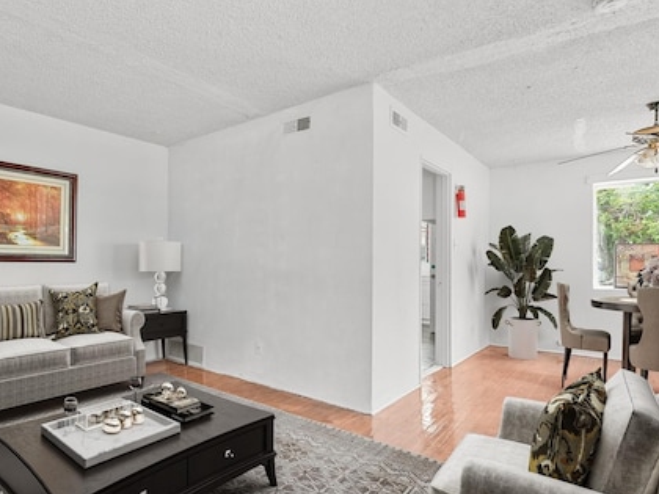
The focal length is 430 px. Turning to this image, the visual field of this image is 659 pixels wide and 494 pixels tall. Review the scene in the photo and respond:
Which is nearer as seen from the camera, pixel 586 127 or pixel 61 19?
pixel 61 19

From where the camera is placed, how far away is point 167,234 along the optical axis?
17.0 ft

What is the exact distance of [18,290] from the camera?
349 cm

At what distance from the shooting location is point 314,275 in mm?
3853

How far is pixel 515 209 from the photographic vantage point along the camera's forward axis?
6602 mm

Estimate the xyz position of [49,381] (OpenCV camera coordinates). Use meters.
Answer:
(-2.25, 1.08, 3.09)

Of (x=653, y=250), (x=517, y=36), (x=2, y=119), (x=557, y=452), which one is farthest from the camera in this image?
(x=653, y=250)

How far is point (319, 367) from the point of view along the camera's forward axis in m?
3.76

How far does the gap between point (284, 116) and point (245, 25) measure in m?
1.44

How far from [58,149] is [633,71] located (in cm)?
506

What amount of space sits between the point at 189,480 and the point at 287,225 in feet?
8.38

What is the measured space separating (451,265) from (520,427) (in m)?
3.22

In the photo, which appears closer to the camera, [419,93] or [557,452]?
[557,452]

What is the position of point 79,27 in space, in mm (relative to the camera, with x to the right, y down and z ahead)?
(-1599, -1390, 2582)

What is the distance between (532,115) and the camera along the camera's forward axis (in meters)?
4.49

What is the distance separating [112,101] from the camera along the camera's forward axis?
3.76m

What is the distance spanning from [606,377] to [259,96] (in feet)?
15.2

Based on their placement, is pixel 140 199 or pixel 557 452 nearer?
pixel 557 452

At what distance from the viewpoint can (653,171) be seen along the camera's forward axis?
18.8 feet

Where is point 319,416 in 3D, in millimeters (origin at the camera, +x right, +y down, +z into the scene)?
(-102, 1354, 3335)

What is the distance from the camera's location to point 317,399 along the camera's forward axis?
373cm

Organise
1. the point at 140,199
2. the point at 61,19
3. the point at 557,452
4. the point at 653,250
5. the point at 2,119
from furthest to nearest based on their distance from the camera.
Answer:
the point at 653,250 → the point at 140,199 → the point at 2,119 → the point at 61,19 → the point at 557,452

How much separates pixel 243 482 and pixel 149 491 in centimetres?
72
